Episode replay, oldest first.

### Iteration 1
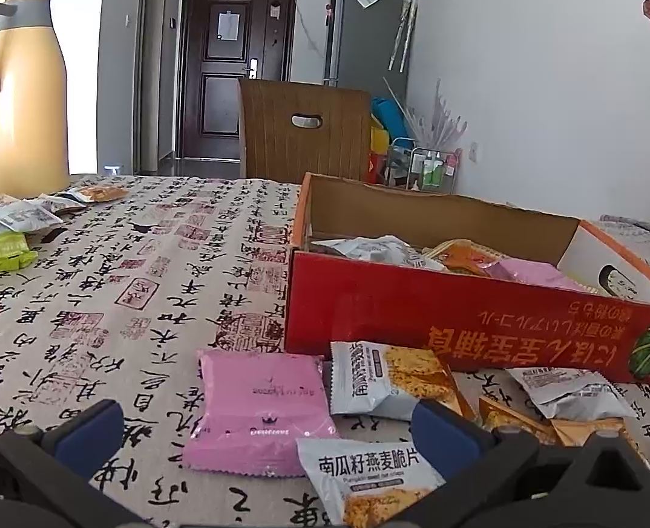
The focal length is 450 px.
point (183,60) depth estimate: 415 cm
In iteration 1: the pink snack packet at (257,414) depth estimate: 20 cm

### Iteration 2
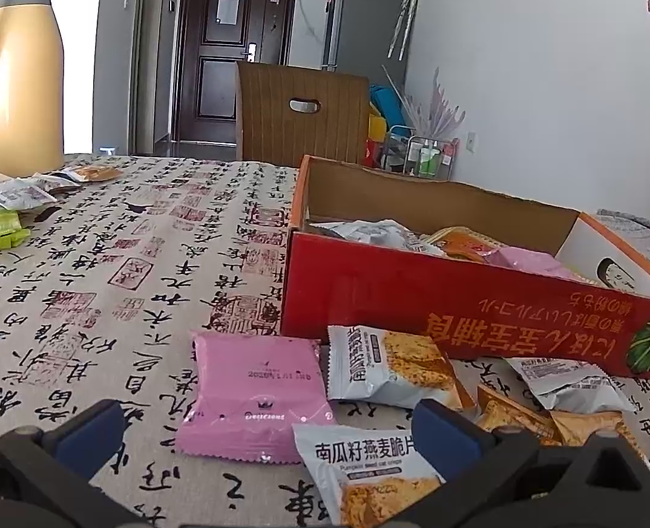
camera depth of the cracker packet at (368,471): 17 cm
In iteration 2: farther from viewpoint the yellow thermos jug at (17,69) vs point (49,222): the yellow thermos jug at (17,69)
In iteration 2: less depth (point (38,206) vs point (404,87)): point (38,206)
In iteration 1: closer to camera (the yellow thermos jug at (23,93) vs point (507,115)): the yellow thermos jug at (23,93)
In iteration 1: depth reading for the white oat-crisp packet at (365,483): 18 cm
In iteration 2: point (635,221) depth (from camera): 76 cm
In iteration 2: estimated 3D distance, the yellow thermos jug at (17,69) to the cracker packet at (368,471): 59 cm
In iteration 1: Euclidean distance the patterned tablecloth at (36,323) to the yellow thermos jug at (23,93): 38 cm
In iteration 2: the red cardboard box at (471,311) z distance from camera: 26 cm
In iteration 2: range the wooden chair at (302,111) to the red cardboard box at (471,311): 103 cm
